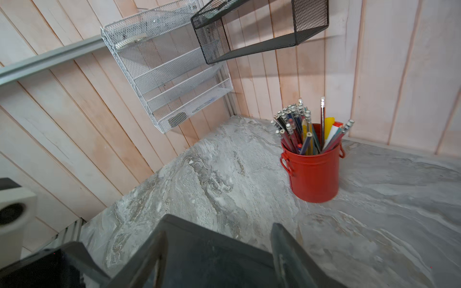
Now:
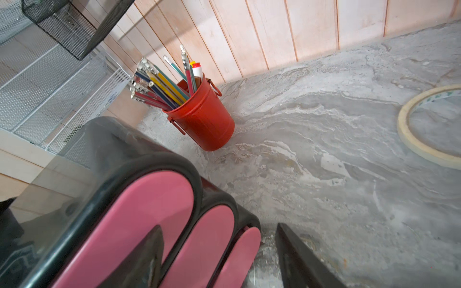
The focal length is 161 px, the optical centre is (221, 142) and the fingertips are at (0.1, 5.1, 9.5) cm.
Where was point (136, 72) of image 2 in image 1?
[294, 114]
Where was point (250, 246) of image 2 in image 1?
out of view
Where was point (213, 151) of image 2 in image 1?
[306, 202]
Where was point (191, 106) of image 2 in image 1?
[317, 160]
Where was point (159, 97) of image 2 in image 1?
[295, 140]
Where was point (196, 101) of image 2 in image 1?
[324, 158]
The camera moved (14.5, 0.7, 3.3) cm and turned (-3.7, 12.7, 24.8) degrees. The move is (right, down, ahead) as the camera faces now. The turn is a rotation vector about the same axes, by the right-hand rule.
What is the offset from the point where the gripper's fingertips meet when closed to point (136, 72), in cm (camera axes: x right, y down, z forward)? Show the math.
In image 1: (294, 114)
Lens distortion: small
Without the rotation = (294, 114) rotated by (3.7, -12.7, -24.8) degrees = (237, 86)
Disparity in x = 237 - 136 = 101 px
Pixels from centre = 237 - 221 = 16 px
Depth = (focal length · move right - pixels from centre · move ahead) / disparity = (161 · 14.5 - 16 · 3.3) / 101 = (2334.5 - 52.8) / 101 = 2281.7 / 101 = 22.6 cm
Right of the camera ≈ -11.8 cm
Down from the camera ≈ -9.1 cm
From the fingertips = (right, down, depth) - fingertips = (-11.8, -9.1, 22.6) - (0.1, 5.1, 9.5) = (-11.9, -14.2, 13.1) cm
If I closed now, would that point be between the fingertips? no
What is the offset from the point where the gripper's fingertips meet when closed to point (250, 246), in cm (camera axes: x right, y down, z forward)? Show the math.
In image 1: out of view, so can't triangulate
Depth ≈ 16.0 cm
Right of the camera ≈ 2.9 cm
Down from the camera ≈ 9.7 cm
From the fingertips = (right, down, depth) - fingertips = (2.9, 9.7, 16.0) - (0.1, 5.1, 9.5) = (2.8, 4.6, 6.5) cm
If I closed now, would that point be between the fingertips? no
